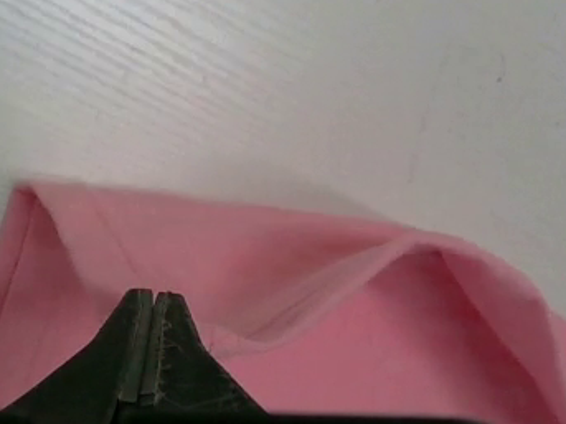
camera-to-pixel x=350, y=14 distance: 27 centimetres
pixel x=530, y=10 observed depth: 31 centimetres
range to pixel x=183, y=367: 10 centimetres
Euclidean pixel x=542, y=104–pixel x=51, y=45: 22 centimetres
dist pixel x=406, y=183 to pixel x=350, y=14: 8 centimetres
